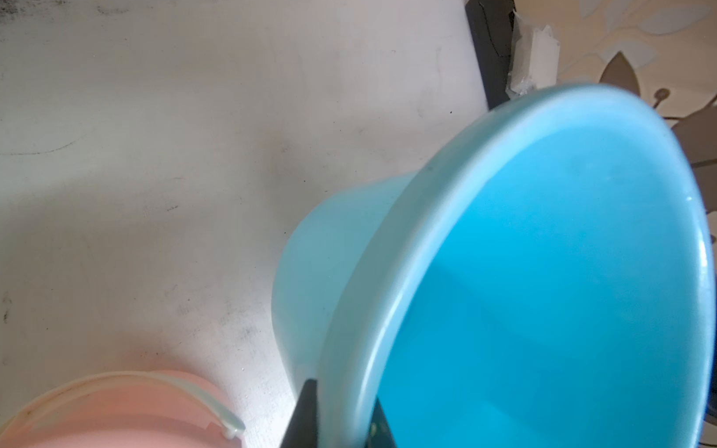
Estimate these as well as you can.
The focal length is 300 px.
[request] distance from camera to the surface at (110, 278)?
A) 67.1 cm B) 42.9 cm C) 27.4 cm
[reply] C) 27.4 cm
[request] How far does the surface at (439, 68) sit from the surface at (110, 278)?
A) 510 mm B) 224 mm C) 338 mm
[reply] A) 510 mm
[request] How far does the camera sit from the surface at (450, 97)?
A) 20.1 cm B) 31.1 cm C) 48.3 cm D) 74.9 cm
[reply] C) 48.3 cm
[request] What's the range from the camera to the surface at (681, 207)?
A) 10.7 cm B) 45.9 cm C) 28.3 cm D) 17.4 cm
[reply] A) 10.7 cm
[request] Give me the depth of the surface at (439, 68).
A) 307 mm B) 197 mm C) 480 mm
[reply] C) 480 mm
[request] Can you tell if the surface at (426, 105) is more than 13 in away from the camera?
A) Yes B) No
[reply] A) Yes
